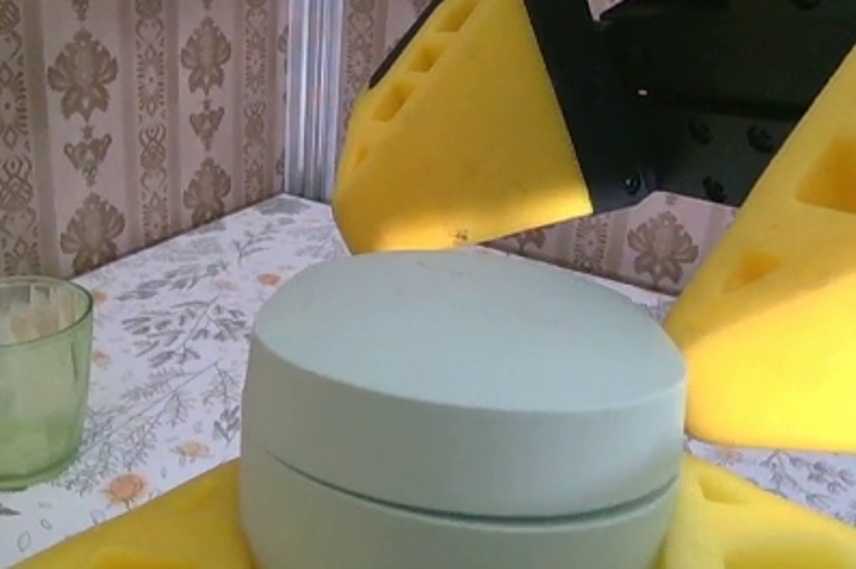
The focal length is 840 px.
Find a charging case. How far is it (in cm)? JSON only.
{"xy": [464, 414], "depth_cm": 5.8}
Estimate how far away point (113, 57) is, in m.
0.690
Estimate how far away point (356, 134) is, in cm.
16.7
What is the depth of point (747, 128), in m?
0.168
